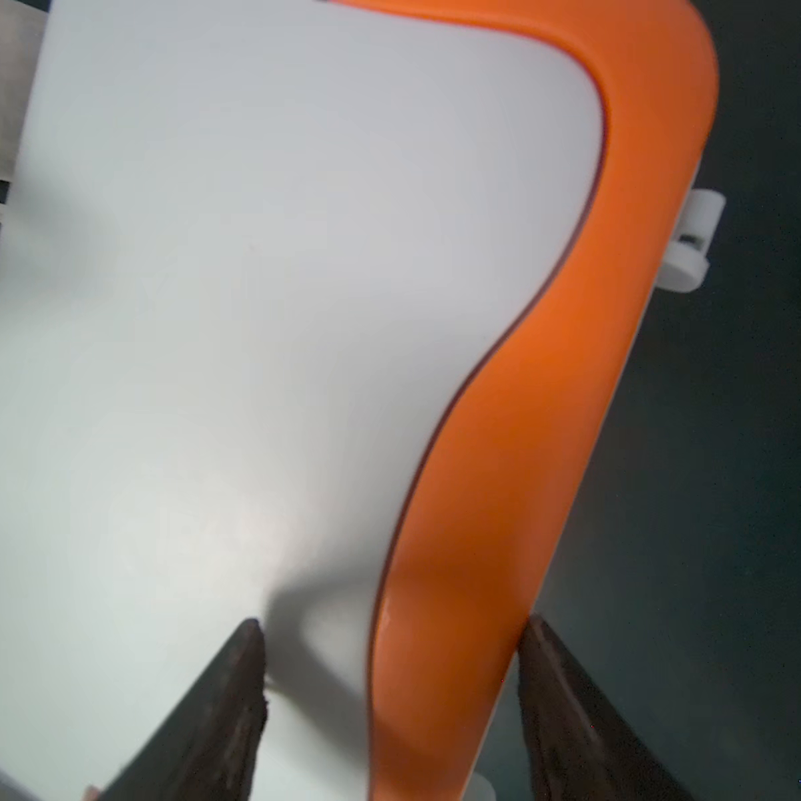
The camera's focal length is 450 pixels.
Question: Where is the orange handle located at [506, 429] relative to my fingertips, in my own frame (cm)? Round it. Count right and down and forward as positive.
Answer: [2, -5, 1]

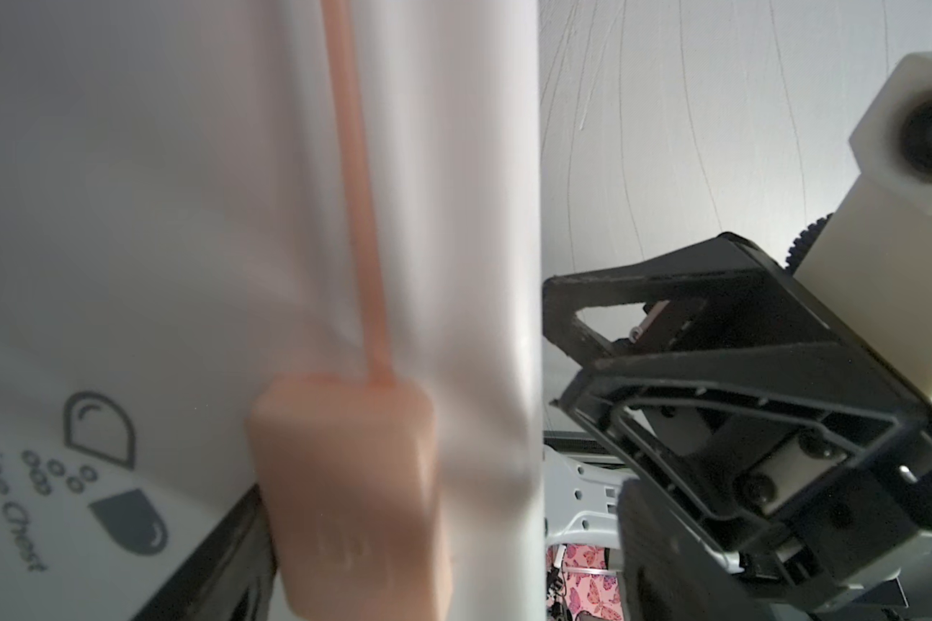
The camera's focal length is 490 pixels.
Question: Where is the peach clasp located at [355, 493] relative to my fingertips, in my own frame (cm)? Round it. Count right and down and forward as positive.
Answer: [-1, -2, -1]

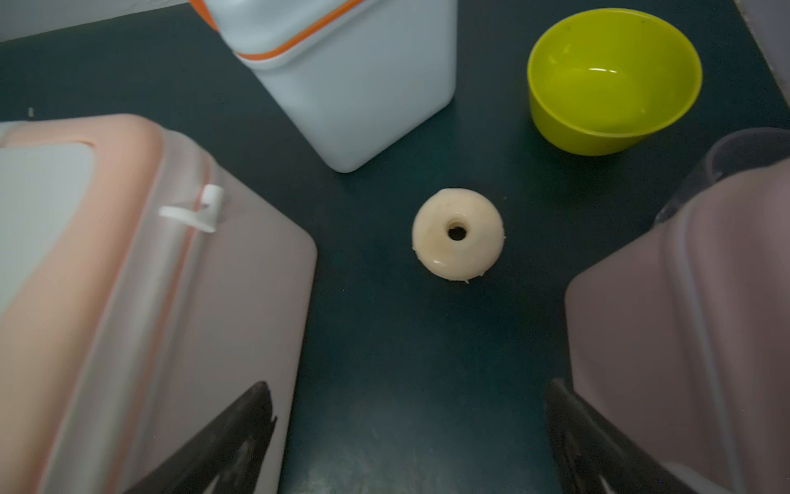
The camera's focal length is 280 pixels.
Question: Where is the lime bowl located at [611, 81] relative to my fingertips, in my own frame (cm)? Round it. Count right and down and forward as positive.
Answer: [18, -10, 22]

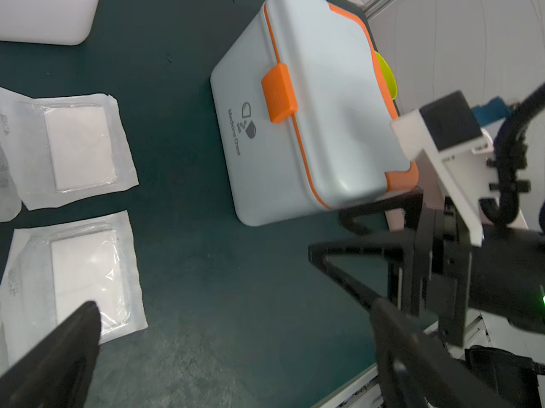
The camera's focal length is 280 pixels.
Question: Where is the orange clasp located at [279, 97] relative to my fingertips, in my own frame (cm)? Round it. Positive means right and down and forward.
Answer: [4, -2, 20]

